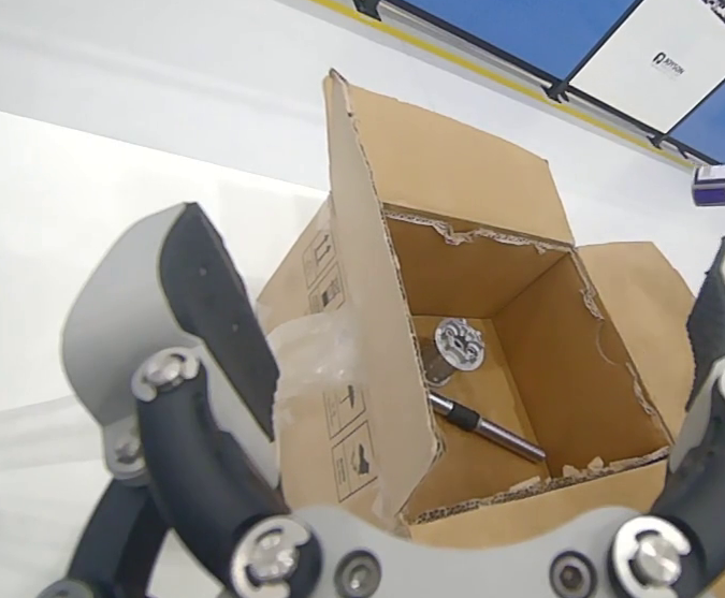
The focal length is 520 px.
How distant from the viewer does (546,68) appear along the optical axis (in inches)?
112.76

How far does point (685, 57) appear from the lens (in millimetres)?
2877

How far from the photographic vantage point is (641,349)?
49.4 cm

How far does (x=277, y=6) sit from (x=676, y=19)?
2.362 m

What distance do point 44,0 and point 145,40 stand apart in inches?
10.07

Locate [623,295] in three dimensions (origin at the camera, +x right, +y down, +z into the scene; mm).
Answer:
(281, 1, 526)

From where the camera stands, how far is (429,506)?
47.7 cm

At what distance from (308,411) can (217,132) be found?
1.274 m

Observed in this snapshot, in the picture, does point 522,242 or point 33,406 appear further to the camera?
point 522,242

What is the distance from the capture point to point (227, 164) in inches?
56.44

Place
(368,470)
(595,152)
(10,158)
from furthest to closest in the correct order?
1. (595,152)
2. (10,158)
3. (368,470)

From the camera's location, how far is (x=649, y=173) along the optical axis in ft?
10.374

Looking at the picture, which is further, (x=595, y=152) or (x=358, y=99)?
(x=595, y=152)

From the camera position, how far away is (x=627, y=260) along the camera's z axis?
21.80 inches

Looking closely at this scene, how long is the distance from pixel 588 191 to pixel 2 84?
7.808 ft

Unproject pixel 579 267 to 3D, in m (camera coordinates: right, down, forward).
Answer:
(0.236, -0.031, 0.538)

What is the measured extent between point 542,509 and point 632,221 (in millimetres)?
2673

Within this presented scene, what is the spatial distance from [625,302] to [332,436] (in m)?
0.350

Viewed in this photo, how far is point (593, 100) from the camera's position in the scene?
123.48 inches

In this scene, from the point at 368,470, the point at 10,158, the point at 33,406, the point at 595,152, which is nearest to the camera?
the point at 368,470

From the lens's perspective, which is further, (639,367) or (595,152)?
(595,152)

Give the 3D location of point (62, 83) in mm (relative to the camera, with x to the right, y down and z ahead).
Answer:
(-736, -526, 1314)

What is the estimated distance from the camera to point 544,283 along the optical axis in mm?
573
